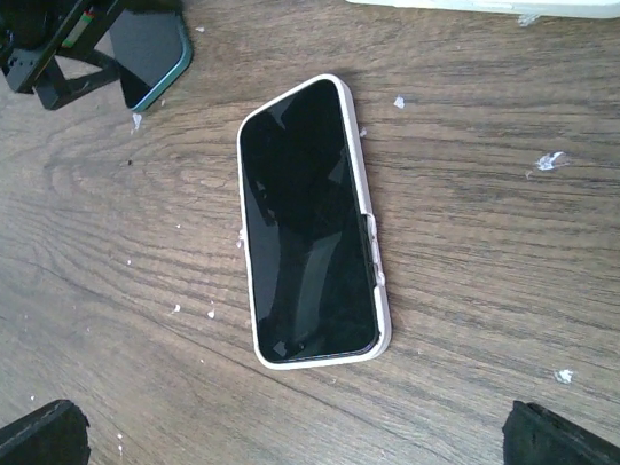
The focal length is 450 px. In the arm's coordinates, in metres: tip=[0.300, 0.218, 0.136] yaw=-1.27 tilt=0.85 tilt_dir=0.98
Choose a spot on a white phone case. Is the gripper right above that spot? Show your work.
White phone case: at (344, 95)
Where the gripper would land: (459, 390)
Error right in the picture ~ -0.043 m
Error up in the picture ~ 0.146 m
Picture right, in the arm's axes = (cos(yaw), sin(yaw)) = (cos(-1.27), sin(-1.27)) = (0.296, -0.955)
Picture up, in the arm's axes = (-sin(yaw), cos(yaw)) = (0.955, 0.296)
Move = error right * picture right + error up * picture up = -0.043 * (0.296, -0.955) + 0.146 * (0.955, 0.296) = (0.127, 0.084) m
Target = tip + move = (0.300, 0.218) + (0.127, 0.084) = (0.427, 0.302) m
Distance to move = sqrt(0.127**2 + 0.084**2) = 0.152 m
Lined up (within 0.02 m)? 0.152 >= 0.02, so no
